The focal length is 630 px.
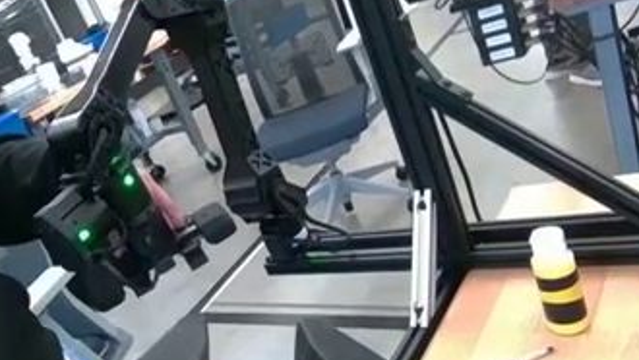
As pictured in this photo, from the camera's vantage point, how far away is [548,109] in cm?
321.3

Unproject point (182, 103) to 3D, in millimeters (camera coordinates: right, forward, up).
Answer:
(-1003, 4571, 561)

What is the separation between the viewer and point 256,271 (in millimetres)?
2862

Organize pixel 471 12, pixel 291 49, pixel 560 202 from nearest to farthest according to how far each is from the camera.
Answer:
pixel 560 202 < pixel 471 12 < pixel 291 49

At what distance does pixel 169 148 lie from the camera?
473.8 cm

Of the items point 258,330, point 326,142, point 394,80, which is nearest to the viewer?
point 394,80

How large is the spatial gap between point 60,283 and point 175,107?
3.40 meters

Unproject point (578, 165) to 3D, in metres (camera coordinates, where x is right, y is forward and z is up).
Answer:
(0.243, 0.664, 0.011)

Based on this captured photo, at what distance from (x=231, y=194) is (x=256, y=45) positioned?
236.9 cm

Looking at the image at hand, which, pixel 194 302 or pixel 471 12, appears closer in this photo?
pixel 471 12

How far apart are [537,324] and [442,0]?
5.090 feet

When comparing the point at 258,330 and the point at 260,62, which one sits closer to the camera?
the point at 258,330

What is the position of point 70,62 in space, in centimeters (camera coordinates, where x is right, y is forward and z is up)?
(-145.3, 355.6, 69.5)

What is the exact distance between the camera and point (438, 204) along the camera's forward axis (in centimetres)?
73.6

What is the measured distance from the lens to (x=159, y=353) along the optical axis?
0.276 ft

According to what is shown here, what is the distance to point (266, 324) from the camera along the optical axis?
241.7 centimetres

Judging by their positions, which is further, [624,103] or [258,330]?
[258,330]

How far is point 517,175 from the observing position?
2.65 metres

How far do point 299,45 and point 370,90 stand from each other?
1.383ft

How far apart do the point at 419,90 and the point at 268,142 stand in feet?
7.01

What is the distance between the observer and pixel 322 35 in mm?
3024

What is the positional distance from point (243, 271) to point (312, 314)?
0.65m

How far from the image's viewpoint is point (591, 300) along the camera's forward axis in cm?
64.5
